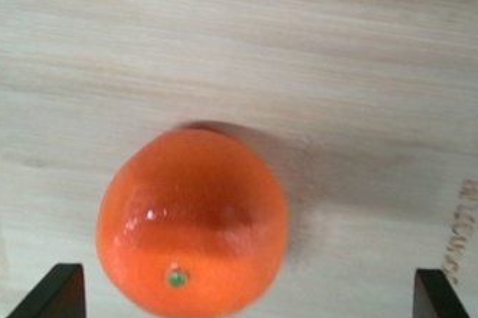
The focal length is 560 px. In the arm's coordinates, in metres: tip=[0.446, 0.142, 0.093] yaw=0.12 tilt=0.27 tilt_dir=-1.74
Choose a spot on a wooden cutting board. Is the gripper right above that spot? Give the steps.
Wooden cutting board: pixel (400, 92)
Spot straight below the gripper: (267, 212)
Gap right in the picture ≈ 0.051 m
Gap up in the picture ≈ 0.033 m
Picture right, in the arm's axes = (cos(yaw), sin(yaw)) = (cos(0.12), sin(0.12)) = (0.993, 0.120)
Picture up, in the arm's axes = (-sin(yaw), cos(yaw)) = (-0.120, 0.993)
Move = gap right × picture right + gap up × picture up = 0.051 × (0.993, 0.120) + 0.033 × (-0.120, 0.993) = (0.047, 0.039) m
New position = tip + move = (0.446, 0.142) + (0.047, 0.039) = (0.493, 0.181) m
Distance to move = √(0.047² + 0.039²) = 0.061 m
Lined up (within 0.02 m)? 0.061 ≥ 0.02, so no
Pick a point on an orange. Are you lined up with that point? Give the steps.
Orange: pixel (192, 215)
Spot straight below the gripper: (267, 212)
Gap right in the picture ≈ -0.026 m
Gap up in the picture ≈ 0.005 m
Picture right, in the arm's axes = (cos(yaw), sin(yaw)) = (cos(0.12), sin(0.12)) = (0.993, 0.120)
Picture up, in the arm's axes = (-sin(yaw), cos(yaw)) = (-0.120, 0.993)
Move = gap right × picture right + gap up × picture up = -0.026 × (0.993, 0.120) + 0.005 × (-0.120, 0.993) = (-0.026, 0.002) m
New position = tip + move = (0.446, 0.142) + (-0.026, 0.002) = (0.420, 0.144) m
Distance to move = √((-0.026)² + 0.002²) = 0.026 m
Lined up (within 0.02 m)? 0.026 ≥ 0.02, so no
